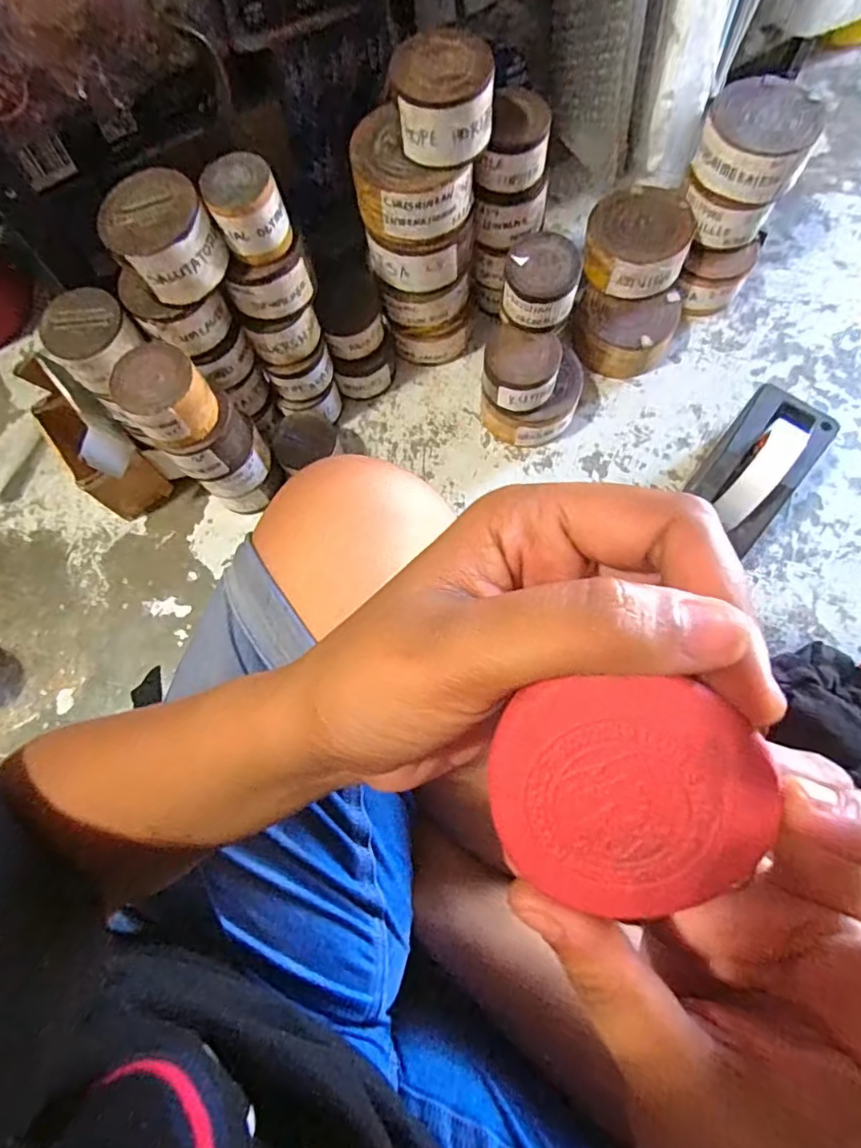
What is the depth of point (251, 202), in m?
0.404
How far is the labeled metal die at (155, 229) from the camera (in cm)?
42.9
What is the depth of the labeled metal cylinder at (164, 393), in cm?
44.5
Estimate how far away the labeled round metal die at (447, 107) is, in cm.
43.7
